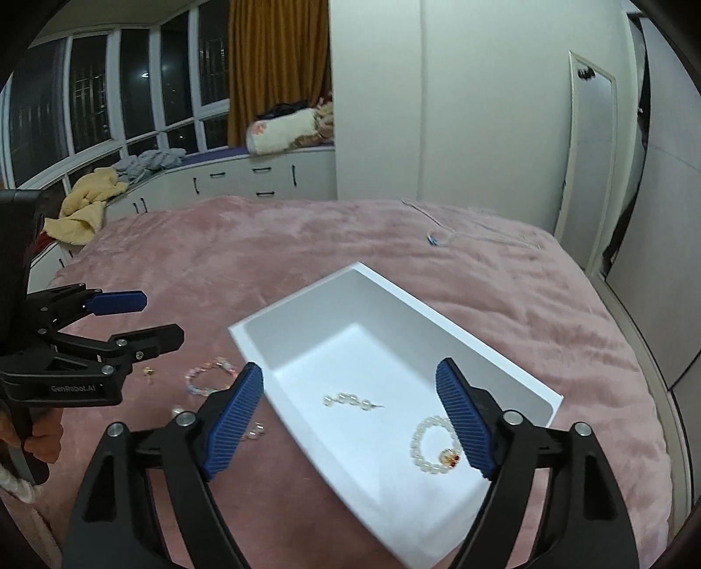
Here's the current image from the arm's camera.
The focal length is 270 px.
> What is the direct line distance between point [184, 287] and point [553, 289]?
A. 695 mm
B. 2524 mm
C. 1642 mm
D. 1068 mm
A
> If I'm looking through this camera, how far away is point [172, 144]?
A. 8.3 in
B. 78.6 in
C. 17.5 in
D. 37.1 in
B
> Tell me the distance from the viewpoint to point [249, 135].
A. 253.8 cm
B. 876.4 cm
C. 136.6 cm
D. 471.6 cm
C
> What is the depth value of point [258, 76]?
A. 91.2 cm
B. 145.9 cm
B
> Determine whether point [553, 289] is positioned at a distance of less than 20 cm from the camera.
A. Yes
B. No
B
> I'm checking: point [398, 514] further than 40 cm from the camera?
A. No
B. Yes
A
